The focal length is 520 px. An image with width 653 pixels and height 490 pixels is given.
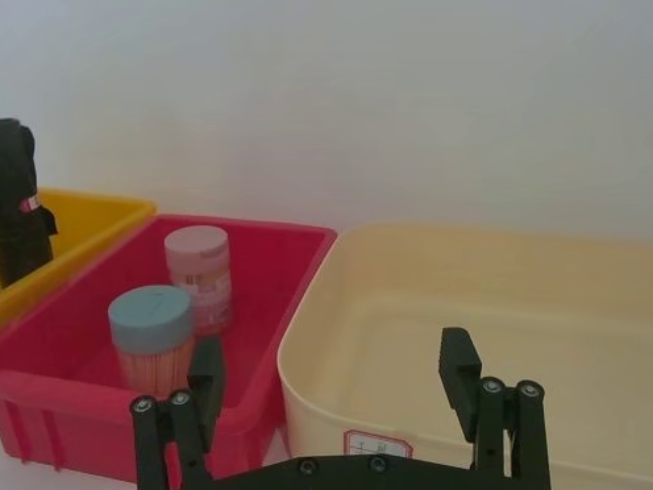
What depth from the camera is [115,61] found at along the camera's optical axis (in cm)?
54.5

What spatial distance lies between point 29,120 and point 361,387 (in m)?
0.53

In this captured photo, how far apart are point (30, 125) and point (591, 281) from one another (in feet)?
2.10

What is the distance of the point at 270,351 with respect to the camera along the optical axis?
30.1 centimetres

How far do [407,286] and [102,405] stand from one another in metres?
0.29

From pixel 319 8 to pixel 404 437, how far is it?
0.35 meters

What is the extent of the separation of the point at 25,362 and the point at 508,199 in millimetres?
404

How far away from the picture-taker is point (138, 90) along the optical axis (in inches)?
21.64

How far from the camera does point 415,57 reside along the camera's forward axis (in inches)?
17.05

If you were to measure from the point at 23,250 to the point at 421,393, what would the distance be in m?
0.36

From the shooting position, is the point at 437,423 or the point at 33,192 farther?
the point at 33,192

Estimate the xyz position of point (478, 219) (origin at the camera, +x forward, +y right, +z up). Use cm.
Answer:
(49.2, 14.3, 2.4)

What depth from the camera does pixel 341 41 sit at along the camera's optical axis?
17.45 inches

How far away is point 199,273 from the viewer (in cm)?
39.9

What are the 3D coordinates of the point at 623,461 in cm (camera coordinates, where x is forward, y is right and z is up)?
(32.3, 18.2, -13.3)

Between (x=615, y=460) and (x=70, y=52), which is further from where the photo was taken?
(x=70, y=52)

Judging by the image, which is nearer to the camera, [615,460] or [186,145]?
[615,460]

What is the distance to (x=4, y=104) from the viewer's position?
625 millimetres

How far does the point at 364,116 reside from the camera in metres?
0.48

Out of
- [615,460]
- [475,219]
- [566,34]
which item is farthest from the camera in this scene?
[475,219]

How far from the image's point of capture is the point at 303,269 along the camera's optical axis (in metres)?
0.47

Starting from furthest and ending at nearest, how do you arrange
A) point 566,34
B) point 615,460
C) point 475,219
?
point 475,219 > point 566,34 > point 615,460

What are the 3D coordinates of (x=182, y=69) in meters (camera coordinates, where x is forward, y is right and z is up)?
(0.519, -0.147, 0.179)
